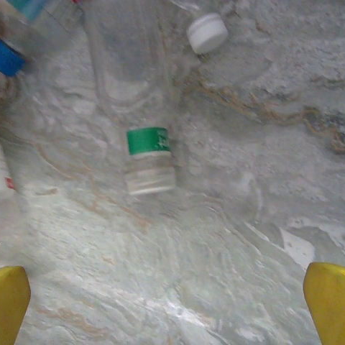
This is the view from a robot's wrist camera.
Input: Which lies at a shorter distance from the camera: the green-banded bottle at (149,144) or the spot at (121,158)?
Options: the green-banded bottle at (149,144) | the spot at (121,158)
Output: the green-banded bottle at (149,144)
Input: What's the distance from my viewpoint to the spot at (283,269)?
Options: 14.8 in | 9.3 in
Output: 9.3 in
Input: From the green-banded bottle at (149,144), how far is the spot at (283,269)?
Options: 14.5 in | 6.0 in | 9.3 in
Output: 6.0 in
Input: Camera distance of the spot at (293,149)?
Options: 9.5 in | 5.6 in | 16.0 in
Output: 9.5 in
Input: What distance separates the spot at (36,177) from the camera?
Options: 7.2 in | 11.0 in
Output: 11.0 in
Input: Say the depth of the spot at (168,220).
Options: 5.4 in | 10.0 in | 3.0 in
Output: 10.0 in
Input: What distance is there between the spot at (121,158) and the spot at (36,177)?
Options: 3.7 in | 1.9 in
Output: 3.7 in
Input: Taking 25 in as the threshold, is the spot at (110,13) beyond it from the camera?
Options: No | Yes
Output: No
